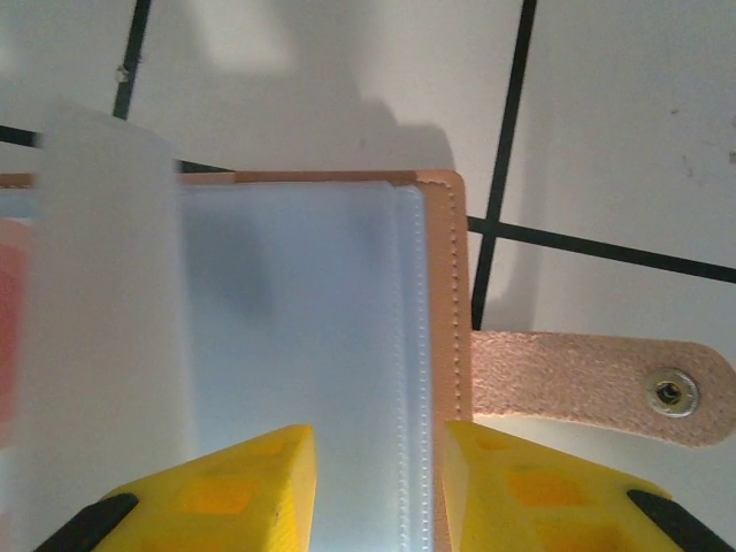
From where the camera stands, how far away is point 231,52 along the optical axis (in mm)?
117

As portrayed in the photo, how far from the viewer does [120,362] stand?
10.5cm

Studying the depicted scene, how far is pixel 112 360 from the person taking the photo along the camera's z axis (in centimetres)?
10.5

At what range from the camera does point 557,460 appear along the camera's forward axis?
72 mm

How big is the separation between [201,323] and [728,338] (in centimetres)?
13.7

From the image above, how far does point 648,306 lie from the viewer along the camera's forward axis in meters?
0.120

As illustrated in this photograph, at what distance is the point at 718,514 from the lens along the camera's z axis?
0.390ft

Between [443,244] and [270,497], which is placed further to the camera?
[443,244]

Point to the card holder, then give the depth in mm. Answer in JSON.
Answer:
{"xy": [443, 288], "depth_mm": 113}

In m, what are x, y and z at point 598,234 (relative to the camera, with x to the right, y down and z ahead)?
(0.061, -0.012, 0.120)

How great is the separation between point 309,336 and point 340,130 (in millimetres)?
54

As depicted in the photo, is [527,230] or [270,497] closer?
[270,497]

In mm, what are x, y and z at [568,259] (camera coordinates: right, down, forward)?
(53, -6, 120)

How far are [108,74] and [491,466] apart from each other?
12.7 centimetres

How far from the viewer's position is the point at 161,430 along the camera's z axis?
0.345 feet

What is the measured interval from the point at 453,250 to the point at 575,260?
0.112 feet

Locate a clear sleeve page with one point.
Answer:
(109, 288)

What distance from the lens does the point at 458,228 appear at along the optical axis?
11.4cm
